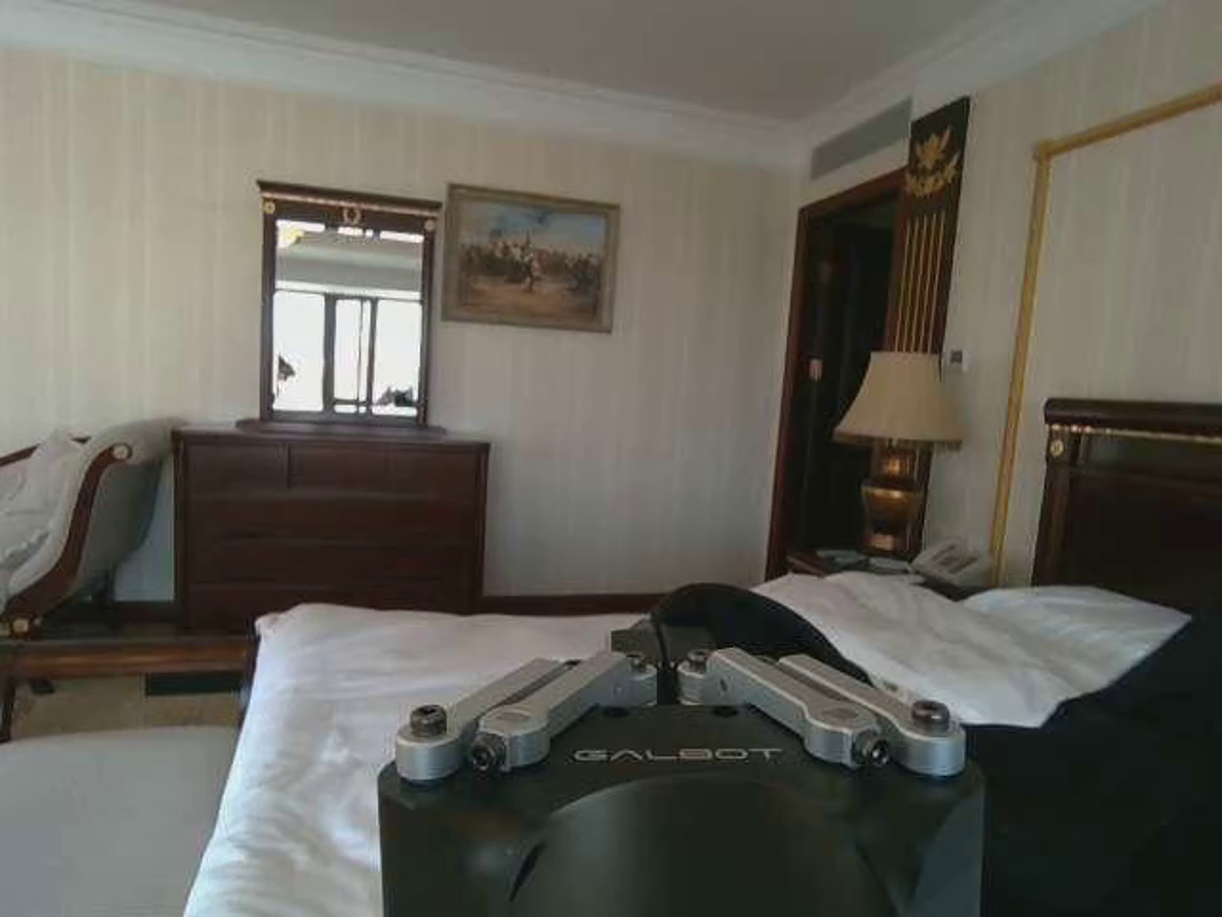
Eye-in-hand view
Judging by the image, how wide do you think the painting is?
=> I'd put it at 0.80 m.
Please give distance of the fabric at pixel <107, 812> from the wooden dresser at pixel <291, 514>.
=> ~1.85 m
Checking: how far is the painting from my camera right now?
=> I'd say 3.53 m.
